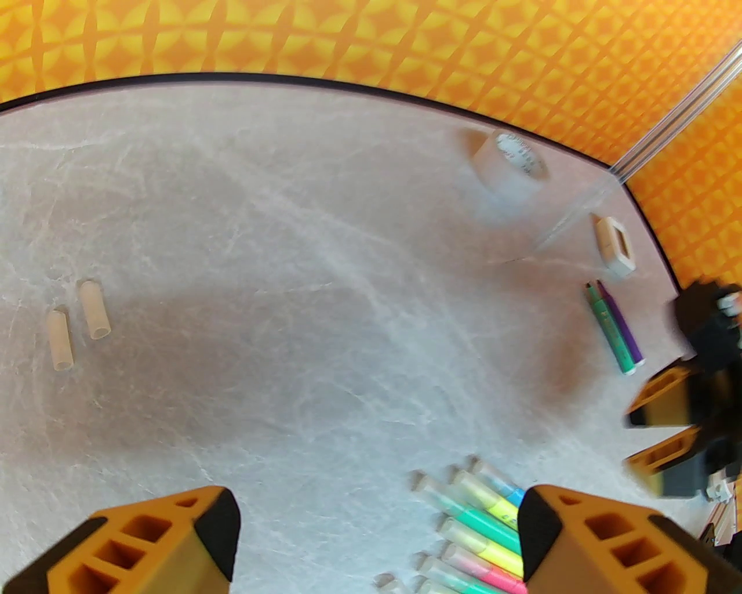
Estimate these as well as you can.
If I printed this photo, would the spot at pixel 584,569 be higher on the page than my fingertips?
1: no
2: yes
1
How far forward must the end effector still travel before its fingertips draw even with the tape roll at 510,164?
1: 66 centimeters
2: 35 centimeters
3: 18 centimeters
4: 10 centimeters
2
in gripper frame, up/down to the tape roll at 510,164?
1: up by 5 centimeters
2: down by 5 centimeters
1
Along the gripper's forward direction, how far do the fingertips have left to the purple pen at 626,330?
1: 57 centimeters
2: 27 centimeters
2
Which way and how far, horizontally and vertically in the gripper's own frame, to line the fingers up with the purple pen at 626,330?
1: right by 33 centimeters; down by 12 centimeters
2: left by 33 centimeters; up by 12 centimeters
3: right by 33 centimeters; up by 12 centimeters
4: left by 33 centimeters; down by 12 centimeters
1
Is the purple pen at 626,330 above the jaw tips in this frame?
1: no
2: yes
2
